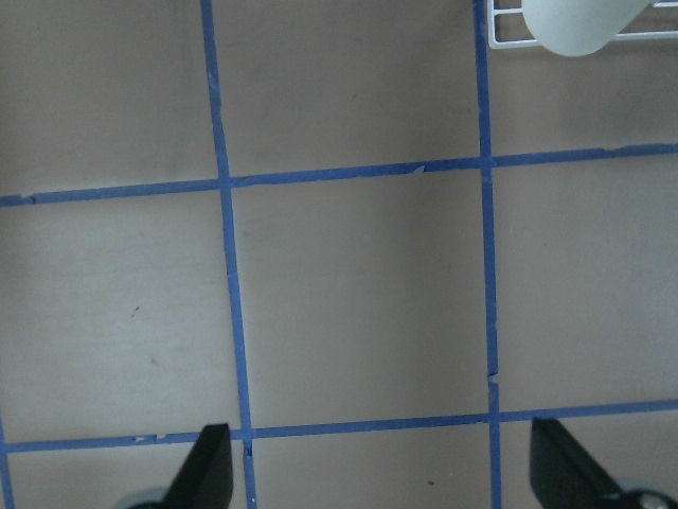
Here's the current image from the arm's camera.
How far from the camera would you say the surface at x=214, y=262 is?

456 mm

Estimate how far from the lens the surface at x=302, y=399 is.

470 mm

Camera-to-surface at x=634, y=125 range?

436 mm

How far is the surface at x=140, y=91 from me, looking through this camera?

438 mm

